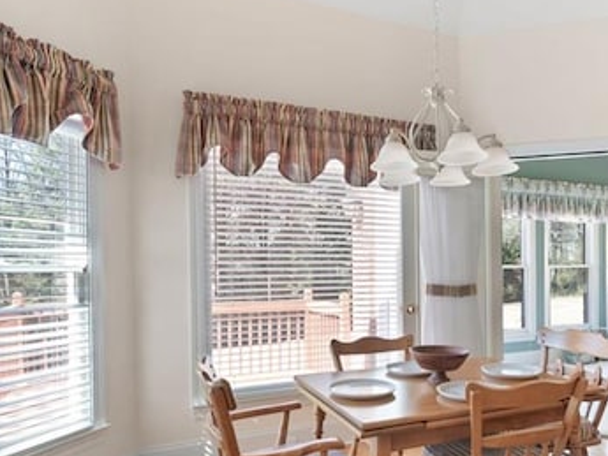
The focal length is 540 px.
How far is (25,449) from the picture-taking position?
8.53ft

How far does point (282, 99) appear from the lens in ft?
11.8

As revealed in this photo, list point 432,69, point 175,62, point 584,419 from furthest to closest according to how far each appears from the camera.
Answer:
point 432,69 → point 175,62 → point 584,419

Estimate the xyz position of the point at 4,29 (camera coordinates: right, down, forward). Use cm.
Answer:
(-127, -84, 255)

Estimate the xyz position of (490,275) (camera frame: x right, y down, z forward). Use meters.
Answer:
(1.44, 0.37, 3.94)

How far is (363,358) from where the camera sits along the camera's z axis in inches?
149

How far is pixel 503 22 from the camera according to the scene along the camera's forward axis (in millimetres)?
3923

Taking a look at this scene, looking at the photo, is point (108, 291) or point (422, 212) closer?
point (108, 291)

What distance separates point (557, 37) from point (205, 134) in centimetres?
258

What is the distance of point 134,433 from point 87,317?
30.2 inches

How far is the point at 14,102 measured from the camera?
8.25ft

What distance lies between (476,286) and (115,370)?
2491 mm

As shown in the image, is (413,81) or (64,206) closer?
(64,206)

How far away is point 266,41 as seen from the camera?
3615 millimetres

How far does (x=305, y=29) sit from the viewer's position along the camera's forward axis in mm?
3718

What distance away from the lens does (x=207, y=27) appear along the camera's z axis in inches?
137

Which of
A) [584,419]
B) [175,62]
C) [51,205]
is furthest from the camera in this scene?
[175,62]

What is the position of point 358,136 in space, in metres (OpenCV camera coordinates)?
(0.39, -0.61, 3.66)

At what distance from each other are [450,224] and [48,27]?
267 centimetres

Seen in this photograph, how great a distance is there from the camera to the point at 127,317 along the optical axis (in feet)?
10.5

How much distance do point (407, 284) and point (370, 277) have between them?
29 cm

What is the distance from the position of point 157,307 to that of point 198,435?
84cm
